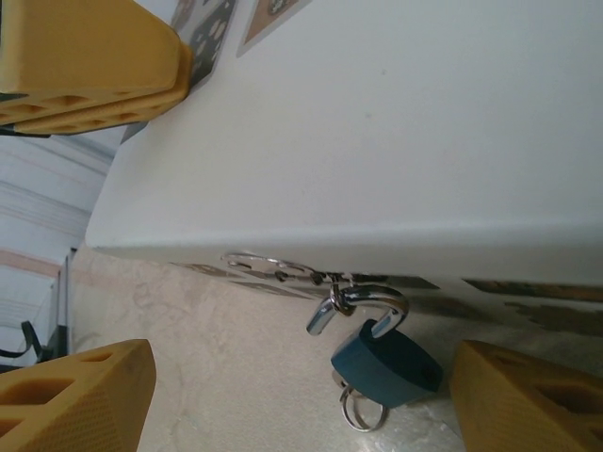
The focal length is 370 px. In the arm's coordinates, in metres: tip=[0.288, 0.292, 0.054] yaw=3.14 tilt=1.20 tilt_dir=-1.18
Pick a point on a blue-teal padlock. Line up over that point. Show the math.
Blue-teal padlock: at (386, 362)
Where the gripper would land: (340, 366)
Gap right in the image ≈ 0.014 m
Gap up in the image ≈ 0.000 m
Image right, in the arm's axes = (cos(yaw), sin(yaw)) = (cos(3.14), sin(3.14)) = (-1.000, 0.002)
Image up, in the arm's axes = (-sin(yaw), cos(yaw)) = (-0.002, -1.000)
Move = gap right · image right + gap up · image up = 0.014 · (-1.000, 0.002) + 0.000 · (-0.002, -1.000) = (-0.014, 0.000) m
New position = tip + move = (0.288, 0.292) + (-0.014, 0.000) = (0.274, 0.292) m
Length of the move = √((-0.014)² + 0.000²) = 0.014 m
Lined up before moving (within 0.02 m)? 0.014 < 0.02, so yes
